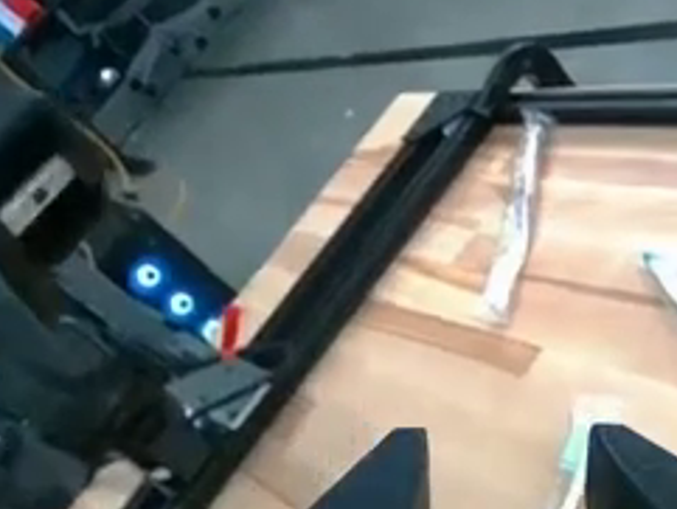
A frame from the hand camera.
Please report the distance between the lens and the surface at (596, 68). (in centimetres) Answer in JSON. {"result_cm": 242}
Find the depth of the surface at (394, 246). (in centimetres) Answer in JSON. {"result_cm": 74}
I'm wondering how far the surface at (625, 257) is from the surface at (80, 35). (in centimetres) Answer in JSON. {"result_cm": 461}
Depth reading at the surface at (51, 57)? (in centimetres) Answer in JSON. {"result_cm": 479}
